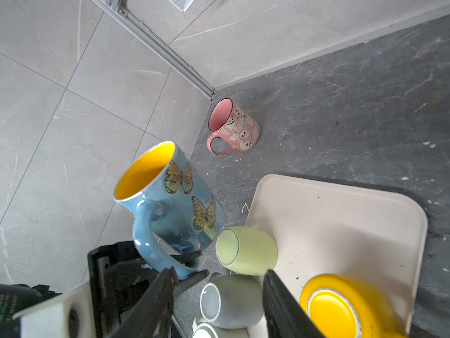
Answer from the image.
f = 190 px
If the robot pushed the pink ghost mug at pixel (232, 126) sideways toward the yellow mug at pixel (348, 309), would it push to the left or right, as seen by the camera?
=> right
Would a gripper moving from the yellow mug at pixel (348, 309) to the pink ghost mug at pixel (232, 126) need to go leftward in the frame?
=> yes
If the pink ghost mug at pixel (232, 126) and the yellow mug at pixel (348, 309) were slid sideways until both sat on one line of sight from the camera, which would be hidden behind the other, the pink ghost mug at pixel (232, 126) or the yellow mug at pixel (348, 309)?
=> the pink ghost mug
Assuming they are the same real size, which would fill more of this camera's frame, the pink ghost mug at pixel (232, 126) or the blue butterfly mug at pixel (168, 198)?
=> the blue butterfly mug
